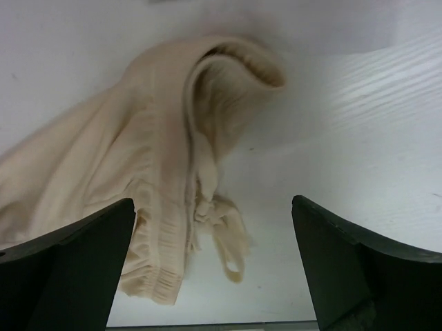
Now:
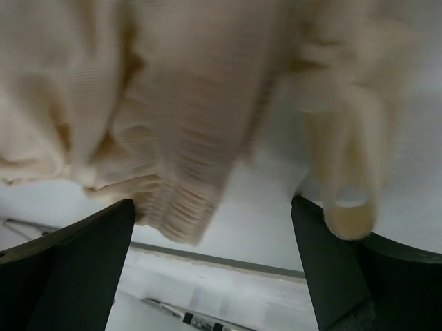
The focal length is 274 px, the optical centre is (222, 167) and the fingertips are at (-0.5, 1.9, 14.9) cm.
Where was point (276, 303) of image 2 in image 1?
out of view
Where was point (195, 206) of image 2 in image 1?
[171, 279]
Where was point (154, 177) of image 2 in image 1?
[148, 266]
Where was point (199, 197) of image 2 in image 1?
[173, 273]
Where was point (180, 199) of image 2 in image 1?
[163, 276]
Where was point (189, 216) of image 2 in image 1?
[169, 285]
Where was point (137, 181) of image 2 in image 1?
[139, 270]
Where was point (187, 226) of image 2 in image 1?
[168, 292]
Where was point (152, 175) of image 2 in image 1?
[147, 265]
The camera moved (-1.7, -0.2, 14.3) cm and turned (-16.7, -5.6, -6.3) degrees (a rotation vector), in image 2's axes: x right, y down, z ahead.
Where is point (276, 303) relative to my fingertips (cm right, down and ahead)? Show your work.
In image 1: out of view, so can't triangulate
Depth ≈ 33.3 cm
Right of the camera ≈ 6.7 cm
Down from the camera ≈ 16.8 cm
Offset = (right, down, depth) − fingertips = (6.7, 16.8, 33.3) − (-0.5, 1.9, 14.9) = (7.2, 14.9, 18.4) cm
If I closed now, would that point be between the fingertips? no
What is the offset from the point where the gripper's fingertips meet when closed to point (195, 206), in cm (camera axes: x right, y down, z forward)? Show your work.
In image 1: (171, 279)
Lens distortion: too large to triangulate
Depth ≈ 13.5 cm
Right of the camera = (x − centre x) × depth / focal length = (195 − 222) × 13.5 / 274 = -1.3 cm
Down from the camera = (y − centre y) × depth / focal length = (206 − 167) × 13.5 / 274 = 1.9 cm
Offset = (right, down, depth) − fingertips = (-1.3, 1.9, 13.5) − (-0.5, 1.9, 14.9) = (-0.8, 0.0, -1.4) cm
If I closed now, would that point be between the fingertips? maybe
